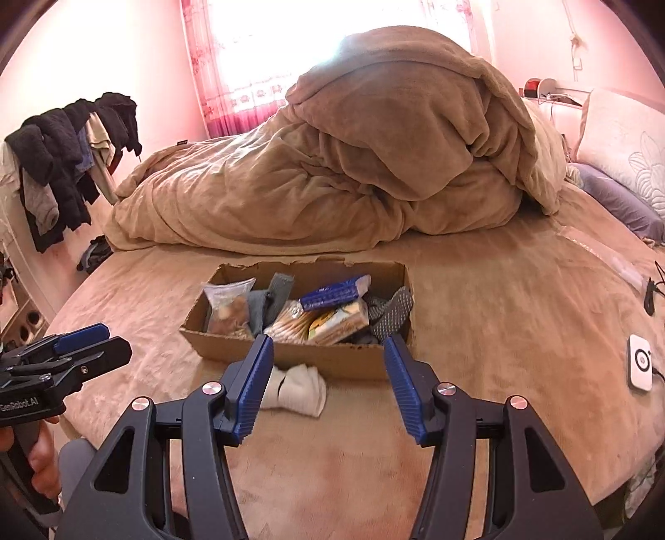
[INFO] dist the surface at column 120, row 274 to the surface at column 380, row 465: 72.1 centimetres
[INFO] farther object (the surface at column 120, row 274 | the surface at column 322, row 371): the surface at column 120, row 274
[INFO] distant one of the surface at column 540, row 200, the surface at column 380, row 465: the surface at column 540, row 200
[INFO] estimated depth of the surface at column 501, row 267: 35.9 centimetres
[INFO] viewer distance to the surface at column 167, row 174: 60.0 centimetres
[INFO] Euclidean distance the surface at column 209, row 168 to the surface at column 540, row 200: 73.9 centimetres
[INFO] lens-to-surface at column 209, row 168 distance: 51.3 centimetres
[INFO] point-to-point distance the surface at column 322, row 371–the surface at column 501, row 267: 33.3 centimetres
